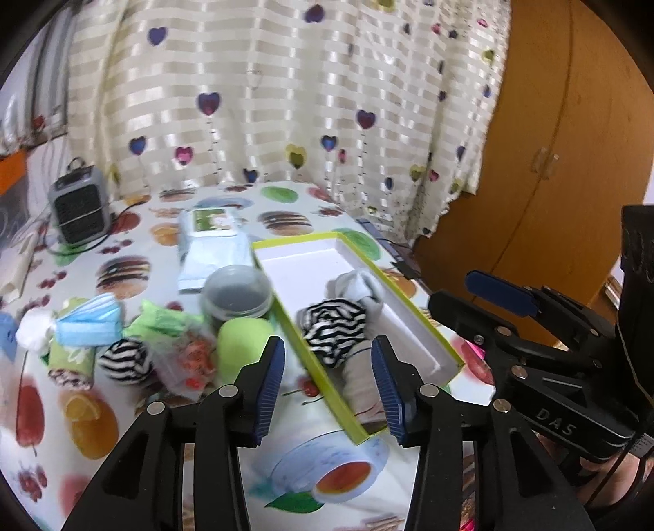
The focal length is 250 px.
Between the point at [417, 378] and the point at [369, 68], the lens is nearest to the point at [417, 378].
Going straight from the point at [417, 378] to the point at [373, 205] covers 85 centimeters.
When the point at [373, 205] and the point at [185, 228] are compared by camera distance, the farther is the point at [373, 205].
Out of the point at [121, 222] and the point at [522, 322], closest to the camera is the point at [121, 222].
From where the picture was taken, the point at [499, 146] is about 68 centimeters away.
